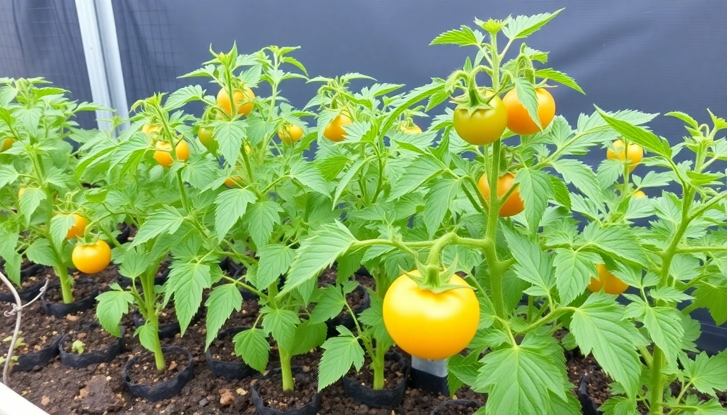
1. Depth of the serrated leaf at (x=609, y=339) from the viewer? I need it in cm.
45.3 cm.
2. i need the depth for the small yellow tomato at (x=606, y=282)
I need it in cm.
59.0 cm.
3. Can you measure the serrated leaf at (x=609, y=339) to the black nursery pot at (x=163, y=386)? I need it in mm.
646 mm.
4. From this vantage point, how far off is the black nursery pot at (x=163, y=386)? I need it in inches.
32.3 in.
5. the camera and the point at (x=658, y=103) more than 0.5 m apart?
Yep.
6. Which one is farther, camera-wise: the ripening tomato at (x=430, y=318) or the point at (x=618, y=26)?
The point at (x=618, y=26).
